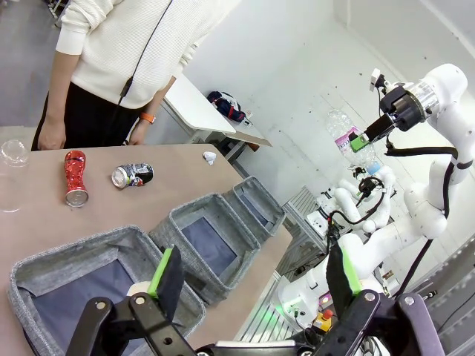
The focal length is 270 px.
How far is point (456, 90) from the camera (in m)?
0.44
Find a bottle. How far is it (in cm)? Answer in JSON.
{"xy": [13, 152], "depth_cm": 31.8}
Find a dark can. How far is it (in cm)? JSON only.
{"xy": [137, 174], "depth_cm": 66.2}
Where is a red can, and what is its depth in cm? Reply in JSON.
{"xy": [75, 159], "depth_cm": 50.9}
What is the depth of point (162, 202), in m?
0.72
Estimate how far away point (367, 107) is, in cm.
333.0
